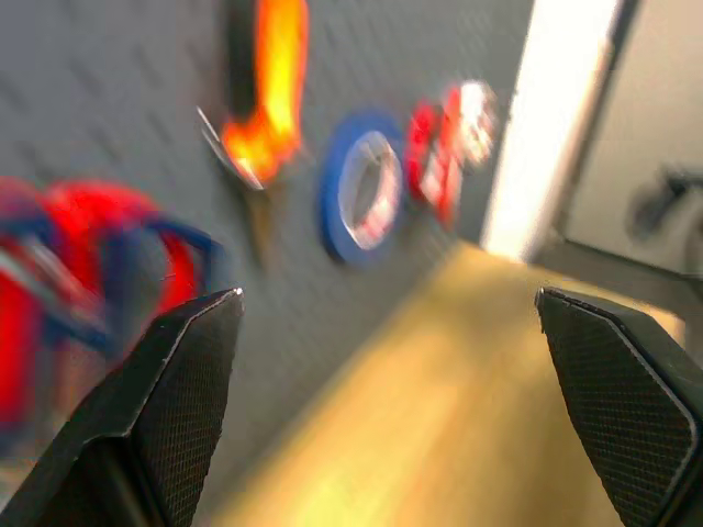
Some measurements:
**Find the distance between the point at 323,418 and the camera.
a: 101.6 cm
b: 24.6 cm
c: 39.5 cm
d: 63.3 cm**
c

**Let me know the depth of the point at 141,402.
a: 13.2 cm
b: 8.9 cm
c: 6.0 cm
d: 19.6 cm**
c

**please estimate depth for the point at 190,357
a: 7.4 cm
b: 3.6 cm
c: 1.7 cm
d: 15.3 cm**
a

